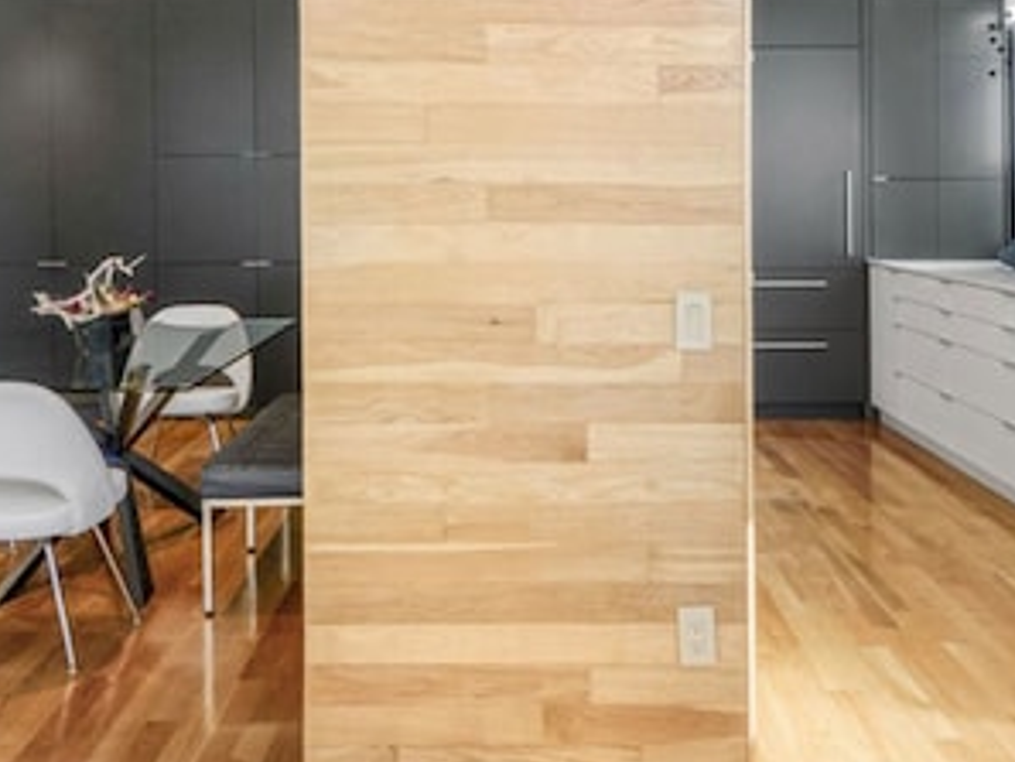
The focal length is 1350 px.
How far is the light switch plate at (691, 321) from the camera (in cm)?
283.8
